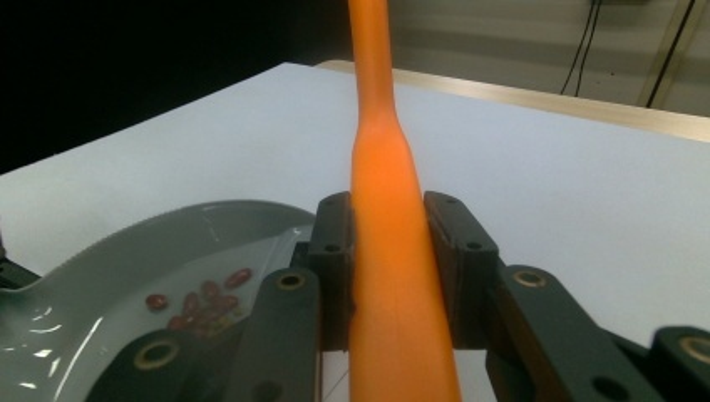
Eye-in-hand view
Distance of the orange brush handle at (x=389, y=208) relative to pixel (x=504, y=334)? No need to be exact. about 0.04 m
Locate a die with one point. not in frame
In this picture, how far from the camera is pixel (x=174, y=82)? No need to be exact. about 0.88 m
